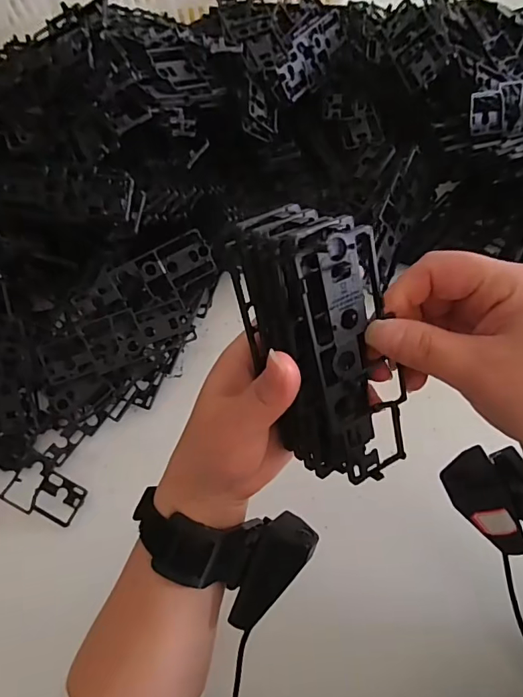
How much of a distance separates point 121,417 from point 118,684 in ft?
0.715

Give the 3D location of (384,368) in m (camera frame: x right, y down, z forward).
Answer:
(0.062, 0.013, 0.236)

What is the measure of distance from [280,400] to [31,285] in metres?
0.323

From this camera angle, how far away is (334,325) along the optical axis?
20.4 centimetres

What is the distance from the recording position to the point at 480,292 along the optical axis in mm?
205

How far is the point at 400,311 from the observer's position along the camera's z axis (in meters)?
0.220

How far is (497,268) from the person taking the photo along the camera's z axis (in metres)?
0.200

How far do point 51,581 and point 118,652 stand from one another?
0.782 ft

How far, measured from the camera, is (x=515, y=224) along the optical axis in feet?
1.534

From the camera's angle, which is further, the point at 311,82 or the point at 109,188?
the point at 311,82

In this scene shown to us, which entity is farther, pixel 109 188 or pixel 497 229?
pixel 497 229

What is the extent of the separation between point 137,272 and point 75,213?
0.063 meters

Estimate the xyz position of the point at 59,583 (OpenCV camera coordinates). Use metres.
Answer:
(-0.194, 0.234, 0.451)

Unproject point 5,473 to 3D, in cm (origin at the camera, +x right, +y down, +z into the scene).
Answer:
(-21.6, 11.1, 40.8)

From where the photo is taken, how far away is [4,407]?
0.403m

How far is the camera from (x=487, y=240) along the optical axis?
1.538 feet

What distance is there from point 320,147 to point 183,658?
45.9 centimetres

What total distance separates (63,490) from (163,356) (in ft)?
0.452

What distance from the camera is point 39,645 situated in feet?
1.403

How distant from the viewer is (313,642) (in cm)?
36.5
